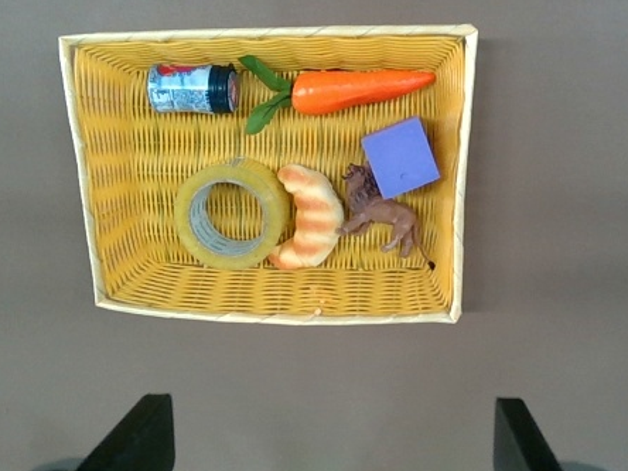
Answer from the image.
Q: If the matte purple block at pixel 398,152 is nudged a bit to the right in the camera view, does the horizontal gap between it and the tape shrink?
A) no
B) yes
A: A
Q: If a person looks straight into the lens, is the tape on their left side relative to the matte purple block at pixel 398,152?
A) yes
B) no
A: B
